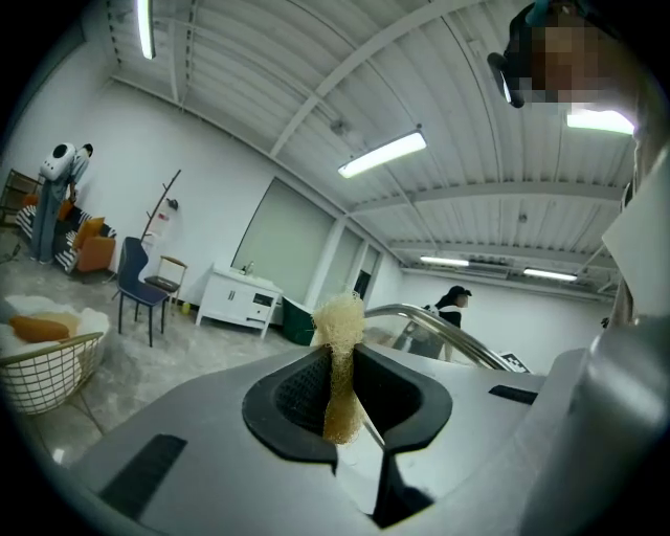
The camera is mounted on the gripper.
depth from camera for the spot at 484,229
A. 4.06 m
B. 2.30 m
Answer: B.
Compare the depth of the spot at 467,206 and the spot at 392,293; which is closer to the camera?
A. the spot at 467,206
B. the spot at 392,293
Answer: A.
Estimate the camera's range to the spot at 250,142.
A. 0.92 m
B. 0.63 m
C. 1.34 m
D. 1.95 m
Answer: D.
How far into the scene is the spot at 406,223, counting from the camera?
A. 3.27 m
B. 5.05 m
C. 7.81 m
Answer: A.
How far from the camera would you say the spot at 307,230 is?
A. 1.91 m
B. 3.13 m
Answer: B.
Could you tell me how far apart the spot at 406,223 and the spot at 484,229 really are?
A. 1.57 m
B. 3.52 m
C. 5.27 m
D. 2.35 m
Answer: A.
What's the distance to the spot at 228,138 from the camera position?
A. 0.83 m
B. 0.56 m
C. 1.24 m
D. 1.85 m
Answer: D.
